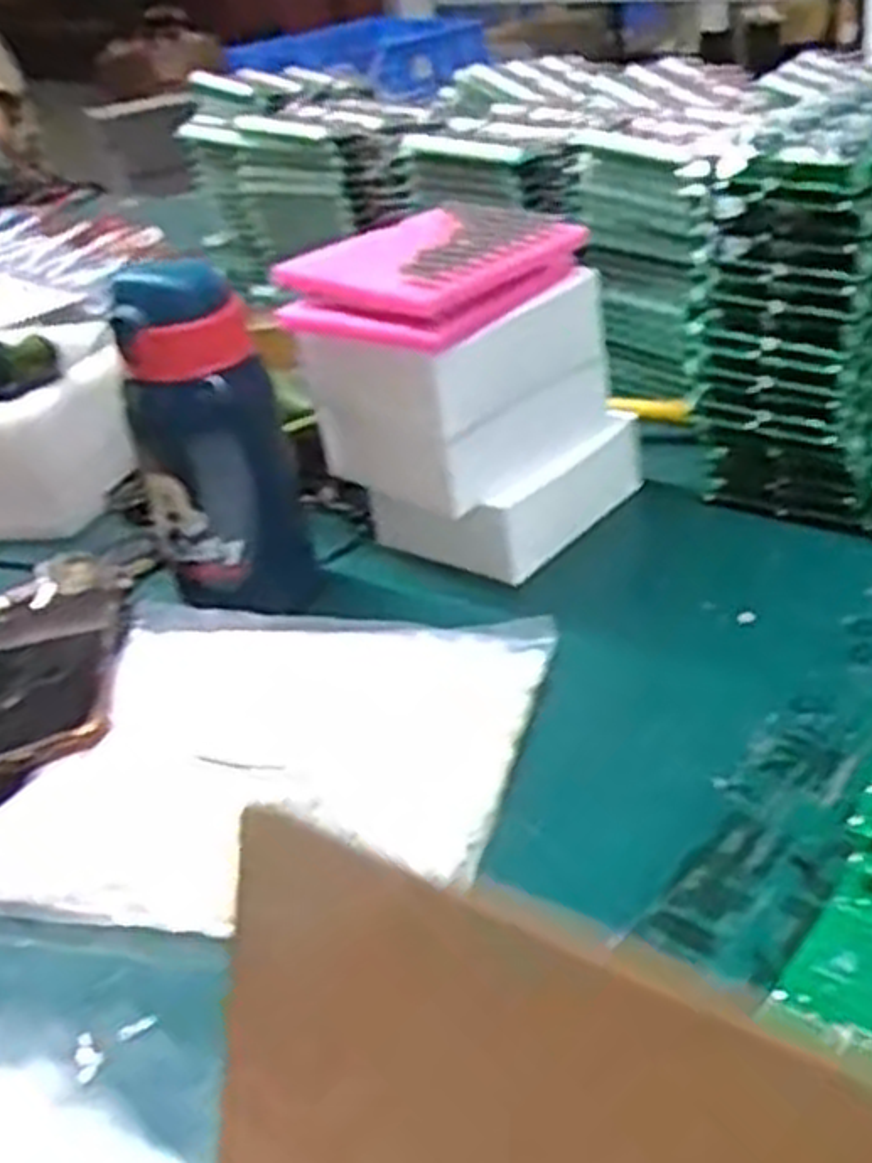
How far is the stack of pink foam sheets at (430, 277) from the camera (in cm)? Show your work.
Edges: (287, 330), (584, 226)
True size ≈ 18.0 cm
Apparent size = √((584 − 287)² + (330 − 226)²) = 315 px
Focal length ≈ 1200 px
Depth = focal length × true size / apparent size = 1200 × 18.0 / 315 = 68.6 cm
